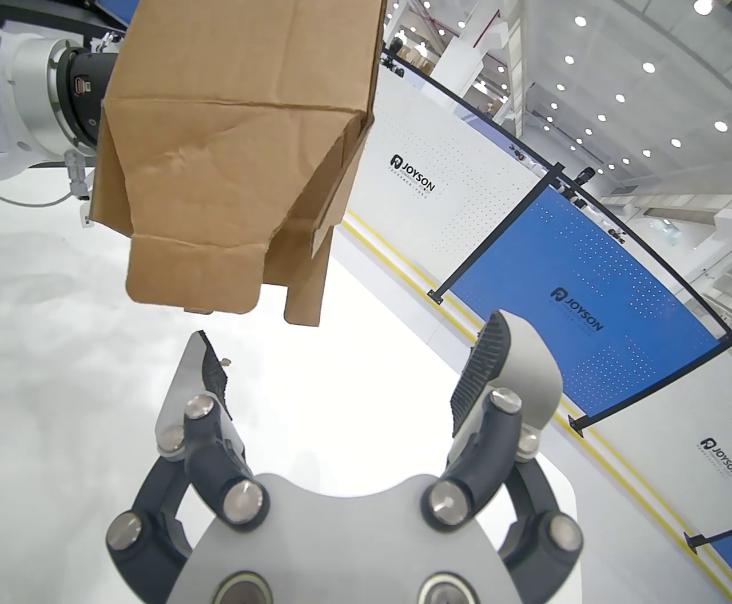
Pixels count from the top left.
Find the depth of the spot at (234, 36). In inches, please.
About 3.2 inches
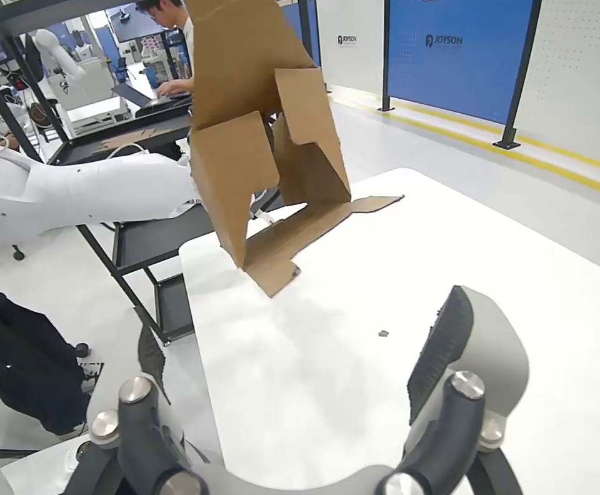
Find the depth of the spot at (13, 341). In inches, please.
About 28.6 inches
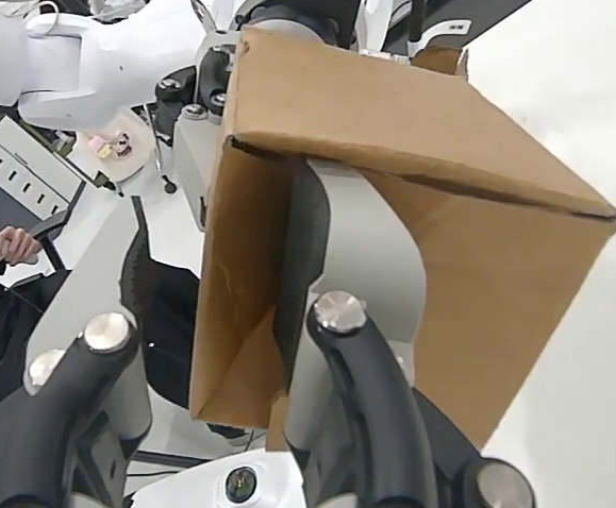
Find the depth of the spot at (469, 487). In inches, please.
About 3.0 inches
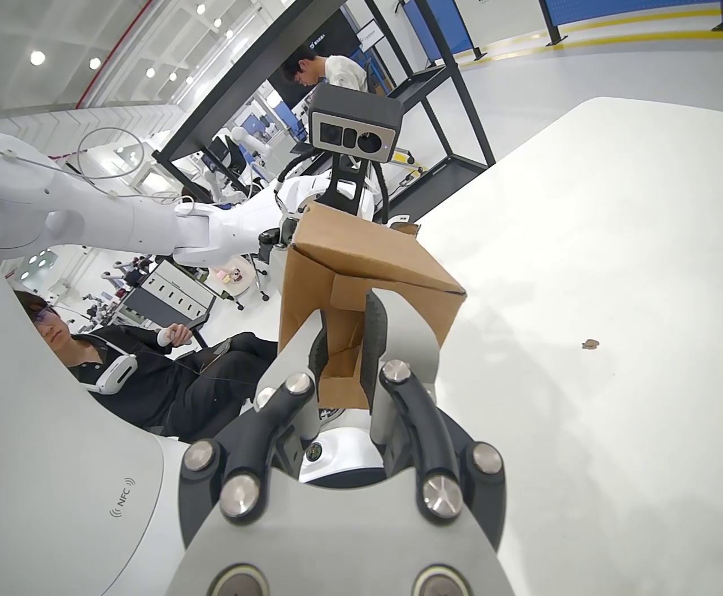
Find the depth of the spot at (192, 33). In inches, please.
About 157.4 inches
